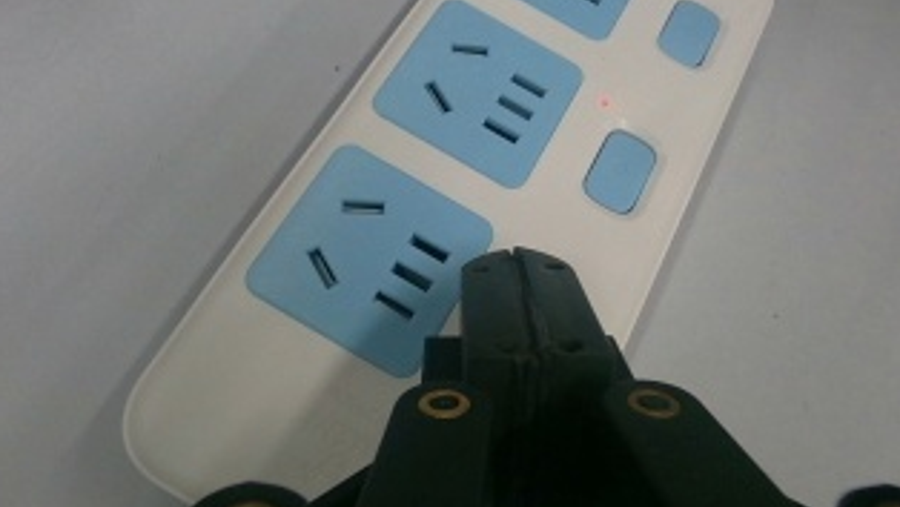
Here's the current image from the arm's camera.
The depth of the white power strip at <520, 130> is 0.127 m.
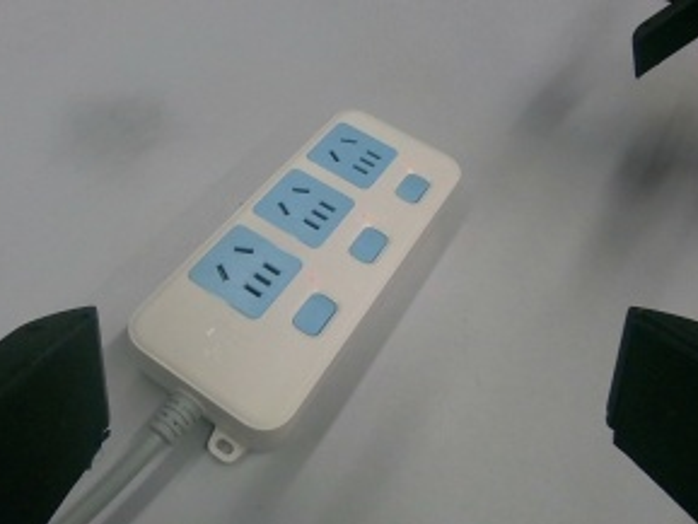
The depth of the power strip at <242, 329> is 0.196 m.
